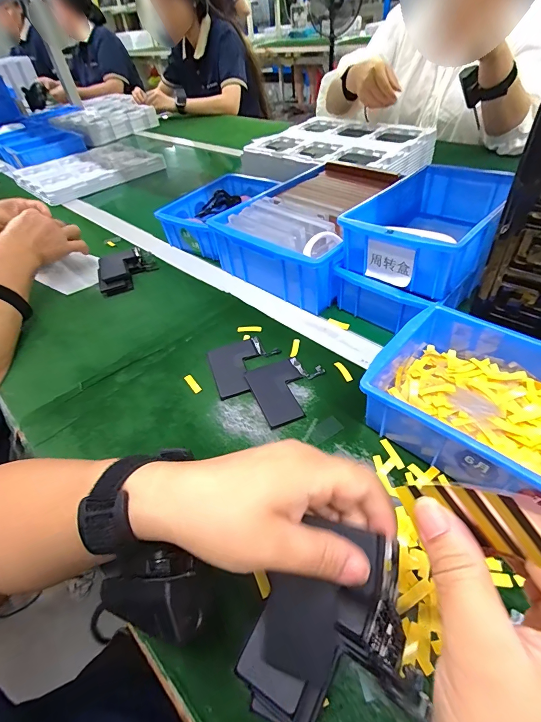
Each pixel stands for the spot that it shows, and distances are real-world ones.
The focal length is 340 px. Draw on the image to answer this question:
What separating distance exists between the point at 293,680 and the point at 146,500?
0.403 feet

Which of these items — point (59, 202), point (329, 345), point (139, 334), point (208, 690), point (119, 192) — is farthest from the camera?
point (119, 192)

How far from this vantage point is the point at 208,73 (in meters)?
1.45

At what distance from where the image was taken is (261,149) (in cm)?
76.6

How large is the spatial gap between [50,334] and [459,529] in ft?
1.69

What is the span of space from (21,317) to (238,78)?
4.550 ft

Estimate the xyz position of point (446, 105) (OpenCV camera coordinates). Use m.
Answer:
(0.443, -0.642, 0.868)

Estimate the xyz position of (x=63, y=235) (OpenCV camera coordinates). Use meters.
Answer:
(-0.321, -0.195, 0.535)

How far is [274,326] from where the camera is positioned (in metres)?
0.44

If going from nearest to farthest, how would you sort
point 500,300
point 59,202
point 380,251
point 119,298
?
1. point 500,300
2. point 380,251
3. point 119,298
4. point 59,202

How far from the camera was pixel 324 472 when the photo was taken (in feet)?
0.56

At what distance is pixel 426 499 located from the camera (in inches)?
5.83

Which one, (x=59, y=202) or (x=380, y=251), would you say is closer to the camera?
(x=380, y=251)

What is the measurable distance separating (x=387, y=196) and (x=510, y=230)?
0.623ft

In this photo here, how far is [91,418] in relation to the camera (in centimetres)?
36.0

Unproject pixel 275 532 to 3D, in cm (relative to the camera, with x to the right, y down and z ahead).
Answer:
(0.3, 7.9, 15.9)

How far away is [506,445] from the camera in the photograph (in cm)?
27.1

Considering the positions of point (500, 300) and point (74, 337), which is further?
point (74, 337)

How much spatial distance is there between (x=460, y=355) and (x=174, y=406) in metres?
0.30

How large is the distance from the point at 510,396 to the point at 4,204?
0.78 m

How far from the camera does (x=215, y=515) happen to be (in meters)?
0.16

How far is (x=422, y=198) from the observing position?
476mm

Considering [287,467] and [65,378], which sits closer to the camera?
[287,467]
